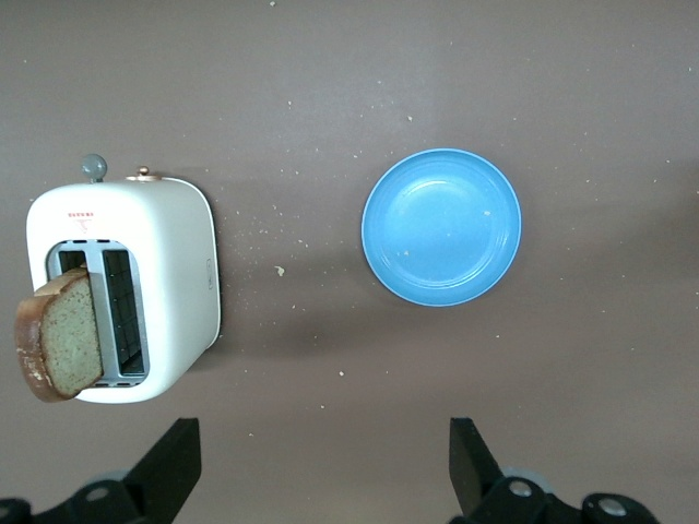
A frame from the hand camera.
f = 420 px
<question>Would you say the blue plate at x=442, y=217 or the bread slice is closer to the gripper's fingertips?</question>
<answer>The bread slice.</answer>
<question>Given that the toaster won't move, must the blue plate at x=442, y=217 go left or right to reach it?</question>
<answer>Left.</answer>
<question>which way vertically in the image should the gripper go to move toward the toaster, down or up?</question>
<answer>Up.</answer>
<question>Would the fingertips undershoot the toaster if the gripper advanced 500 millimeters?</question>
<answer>No.</answer>
